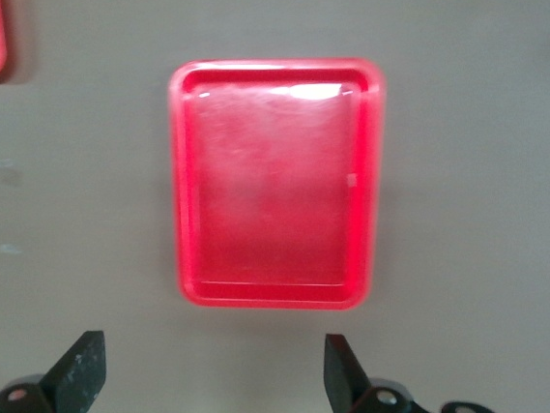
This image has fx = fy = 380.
Question: Is the red tray near (275, 138) less than 48 cm from the gripper's fingertips?
Answer: Yes.

